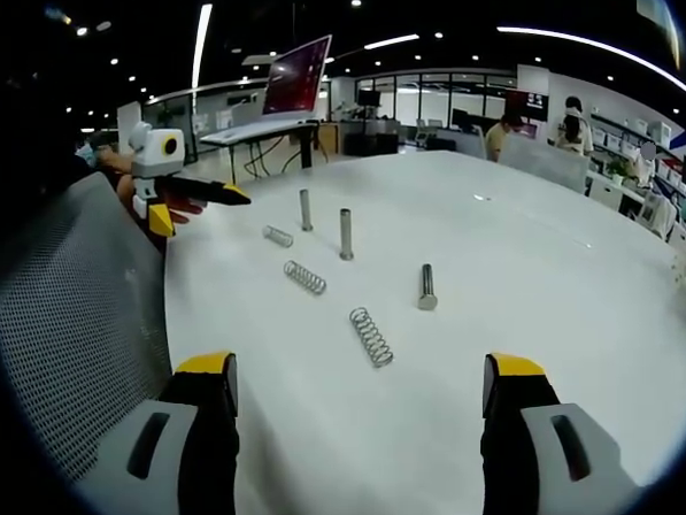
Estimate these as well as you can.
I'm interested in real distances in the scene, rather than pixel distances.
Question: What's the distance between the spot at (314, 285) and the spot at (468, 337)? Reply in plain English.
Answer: distance from the spot at (314, 285) to the spot at (468, 337) is roughly 0.15 m

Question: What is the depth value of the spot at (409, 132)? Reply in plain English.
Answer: The spot at (409, 132) appears at a camera distance of 4.68 m.

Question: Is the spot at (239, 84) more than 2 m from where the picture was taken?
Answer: Yes.

